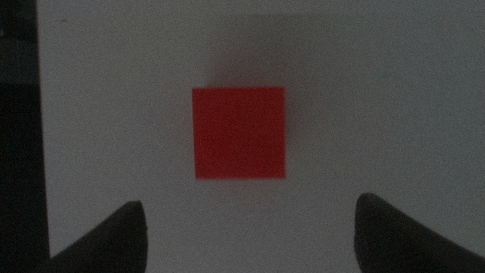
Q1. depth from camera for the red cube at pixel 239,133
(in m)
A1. About 0.177 meters.

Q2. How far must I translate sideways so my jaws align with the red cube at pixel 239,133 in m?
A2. Left 0.006 meters.

